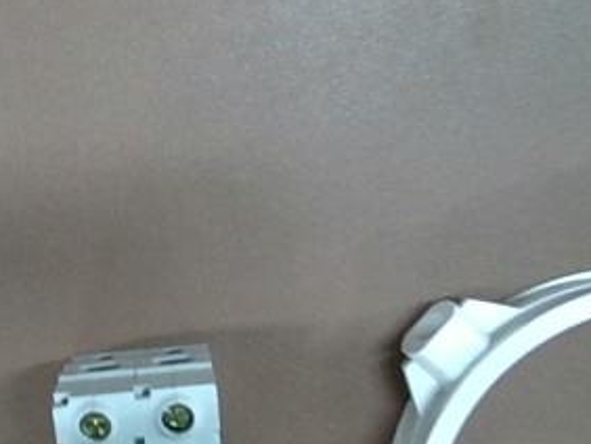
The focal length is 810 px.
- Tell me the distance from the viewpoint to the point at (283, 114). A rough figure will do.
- Looks like 21 centimeters.
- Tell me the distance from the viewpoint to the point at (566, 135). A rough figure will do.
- Looks like 22 centimeters.
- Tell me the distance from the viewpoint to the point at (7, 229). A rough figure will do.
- Looks like 20 centimeters.
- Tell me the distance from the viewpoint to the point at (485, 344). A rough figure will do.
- Looks like 21 centimeters.
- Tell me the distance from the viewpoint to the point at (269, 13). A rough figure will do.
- Looks like 20 centimeters.
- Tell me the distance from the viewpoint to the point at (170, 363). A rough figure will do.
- Looks like 19 centimeters.
